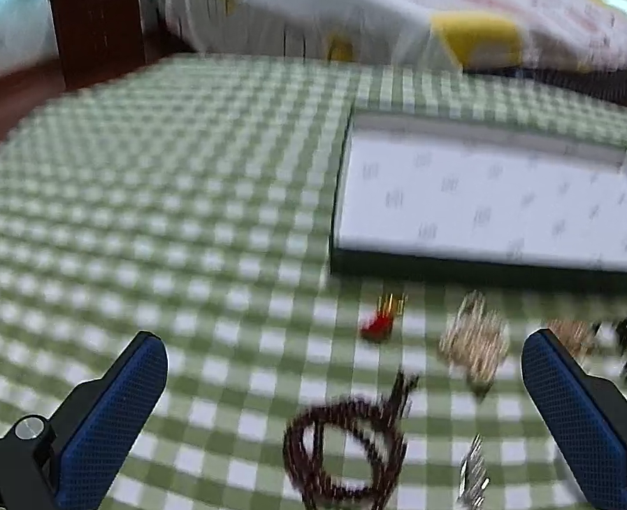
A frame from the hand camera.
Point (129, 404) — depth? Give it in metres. Approx. 0.091 m
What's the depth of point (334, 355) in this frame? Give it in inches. Approx. 10.0 in
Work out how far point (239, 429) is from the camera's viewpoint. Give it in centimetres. Approx. 21.8 cm
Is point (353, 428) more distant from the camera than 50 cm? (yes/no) No
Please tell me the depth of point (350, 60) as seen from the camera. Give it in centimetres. Approx. 75.6 cm
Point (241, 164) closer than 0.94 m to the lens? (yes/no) Yes
